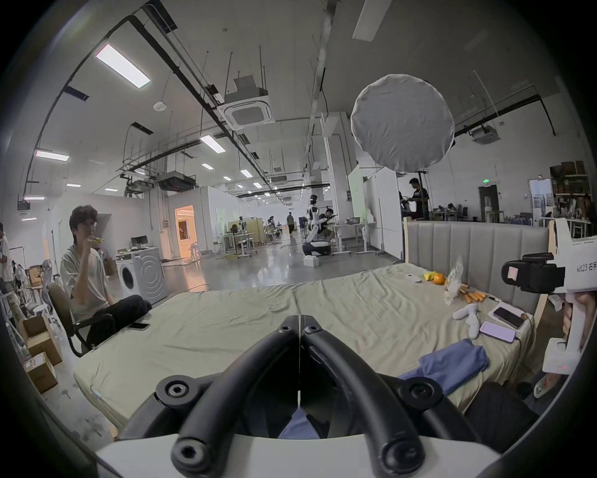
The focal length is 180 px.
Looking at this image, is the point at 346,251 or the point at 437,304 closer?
the point at 437,304

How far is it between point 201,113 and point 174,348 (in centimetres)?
683.8

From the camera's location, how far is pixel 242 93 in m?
2.57

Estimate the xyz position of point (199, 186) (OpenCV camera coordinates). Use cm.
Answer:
(-445.4, -237.3, 692.8)

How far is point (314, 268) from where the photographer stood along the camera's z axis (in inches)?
137.02

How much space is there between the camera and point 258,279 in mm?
3236

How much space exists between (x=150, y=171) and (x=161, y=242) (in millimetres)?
3168

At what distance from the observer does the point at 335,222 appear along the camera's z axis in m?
5.02

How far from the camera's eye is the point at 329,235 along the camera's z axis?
5.32 meters

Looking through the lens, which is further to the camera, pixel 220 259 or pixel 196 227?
pixel 196 227

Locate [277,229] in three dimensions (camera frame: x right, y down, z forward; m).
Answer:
(-0.868, -0.406, 7.197)

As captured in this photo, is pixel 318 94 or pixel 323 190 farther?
pixel 323 190

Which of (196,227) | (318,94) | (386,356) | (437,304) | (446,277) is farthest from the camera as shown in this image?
(196,227)

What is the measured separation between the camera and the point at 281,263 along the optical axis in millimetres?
4317

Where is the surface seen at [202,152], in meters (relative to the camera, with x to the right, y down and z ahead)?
(-4.226, -3.856, 6.463)

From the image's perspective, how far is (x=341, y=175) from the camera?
6.09 metres

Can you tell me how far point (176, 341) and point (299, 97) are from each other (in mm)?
6850

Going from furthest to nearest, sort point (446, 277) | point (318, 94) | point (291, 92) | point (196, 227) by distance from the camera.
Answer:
point (196, 227) → point (291, 92) → point (318, 94) → point (446, 277)

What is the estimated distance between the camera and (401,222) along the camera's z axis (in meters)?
2.73

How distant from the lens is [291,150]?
7.69m

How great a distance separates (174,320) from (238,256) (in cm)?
505.4

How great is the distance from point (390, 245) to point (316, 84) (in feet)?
14.46

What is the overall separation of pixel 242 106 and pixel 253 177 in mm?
4918
